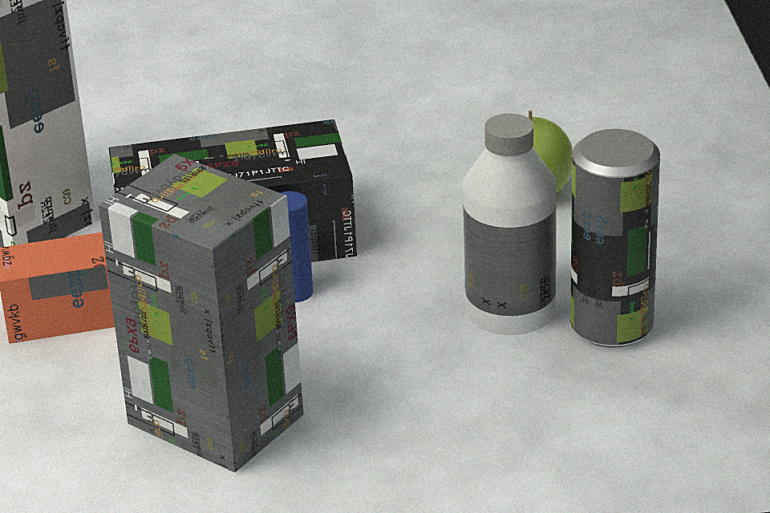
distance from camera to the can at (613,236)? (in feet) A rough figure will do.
4 feet

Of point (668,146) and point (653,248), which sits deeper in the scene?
point (668,146)

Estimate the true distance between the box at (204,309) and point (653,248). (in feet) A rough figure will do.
1 foot

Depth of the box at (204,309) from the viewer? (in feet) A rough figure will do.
4 feet

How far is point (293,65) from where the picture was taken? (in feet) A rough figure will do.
6 feet

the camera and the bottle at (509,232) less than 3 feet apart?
nope

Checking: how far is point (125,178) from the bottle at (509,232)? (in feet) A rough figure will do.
1 foot

